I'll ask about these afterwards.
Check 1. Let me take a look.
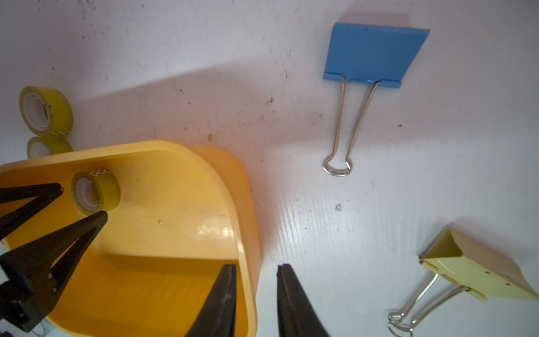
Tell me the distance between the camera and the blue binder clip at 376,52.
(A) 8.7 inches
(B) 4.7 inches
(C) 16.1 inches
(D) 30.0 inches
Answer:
(B)
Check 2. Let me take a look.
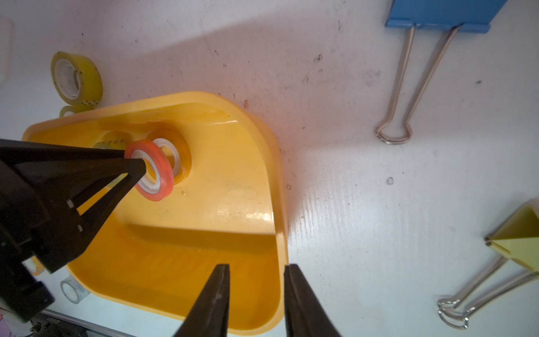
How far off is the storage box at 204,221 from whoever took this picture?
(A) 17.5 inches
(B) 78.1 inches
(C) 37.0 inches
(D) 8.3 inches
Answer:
(D)
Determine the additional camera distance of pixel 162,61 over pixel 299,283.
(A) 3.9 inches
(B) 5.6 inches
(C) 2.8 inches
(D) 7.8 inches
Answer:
(A)
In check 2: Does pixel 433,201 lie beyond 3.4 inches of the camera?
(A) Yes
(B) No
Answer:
(A)
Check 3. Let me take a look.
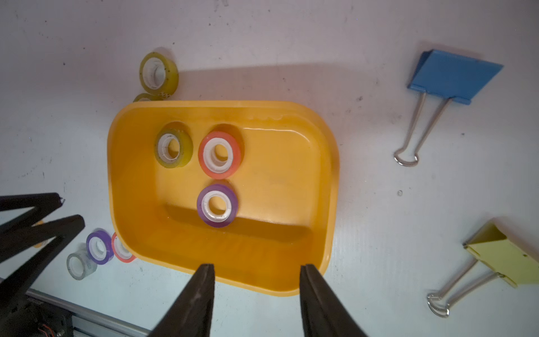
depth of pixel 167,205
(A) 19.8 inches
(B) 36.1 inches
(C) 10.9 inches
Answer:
(C)
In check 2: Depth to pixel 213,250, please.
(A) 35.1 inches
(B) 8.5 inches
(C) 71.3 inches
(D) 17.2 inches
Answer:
(B)
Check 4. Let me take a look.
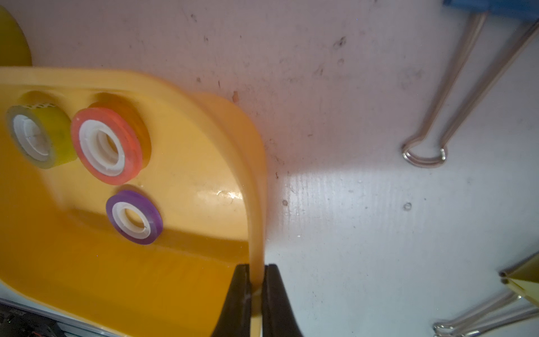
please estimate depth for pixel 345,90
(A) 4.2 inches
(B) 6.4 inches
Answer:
(A)
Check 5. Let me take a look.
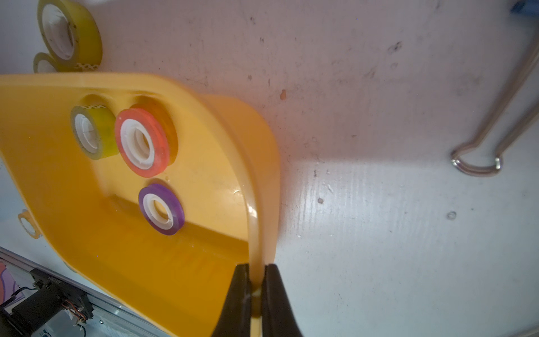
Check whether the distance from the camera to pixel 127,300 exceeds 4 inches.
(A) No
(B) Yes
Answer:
(B)
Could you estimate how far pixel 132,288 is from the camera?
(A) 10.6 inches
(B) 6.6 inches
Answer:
(B)
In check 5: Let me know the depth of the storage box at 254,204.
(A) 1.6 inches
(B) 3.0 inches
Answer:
(B)
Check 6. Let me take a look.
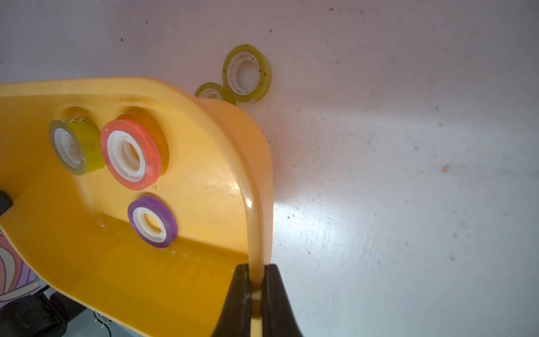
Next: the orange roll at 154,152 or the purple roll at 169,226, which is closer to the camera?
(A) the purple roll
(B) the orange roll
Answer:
(B)
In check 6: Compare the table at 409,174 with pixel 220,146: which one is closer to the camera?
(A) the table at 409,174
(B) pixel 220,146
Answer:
(B)
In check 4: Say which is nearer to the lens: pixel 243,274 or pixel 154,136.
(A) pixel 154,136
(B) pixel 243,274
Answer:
(B)
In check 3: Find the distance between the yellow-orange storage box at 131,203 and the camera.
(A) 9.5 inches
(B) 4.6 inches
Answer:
(A)
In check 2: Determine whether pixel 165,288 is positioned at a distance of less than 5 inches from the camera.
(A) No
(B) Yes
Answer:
(A)
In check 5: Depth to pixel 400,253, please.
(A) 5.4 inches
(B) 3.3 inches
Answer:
(A)
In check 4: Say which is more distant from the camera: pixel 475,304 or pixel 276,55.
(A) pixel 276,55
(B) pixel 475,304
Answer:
(B)
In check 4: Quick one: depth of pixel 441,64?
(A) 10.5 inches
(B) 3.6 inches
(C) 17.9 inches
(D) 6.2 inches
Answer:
(B)
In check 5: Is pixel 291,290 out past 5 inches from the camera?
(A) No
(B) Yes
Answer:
(B)
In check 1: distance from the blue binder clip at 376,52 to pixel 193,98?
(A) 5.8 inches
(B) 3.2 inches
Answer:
(A)
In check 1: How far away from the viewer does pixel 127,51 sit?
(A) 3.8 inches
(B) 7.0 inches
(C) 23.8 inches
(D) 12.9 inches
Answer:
(B)
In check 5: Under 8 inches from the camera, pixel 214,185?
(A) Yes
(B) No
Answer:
(A)
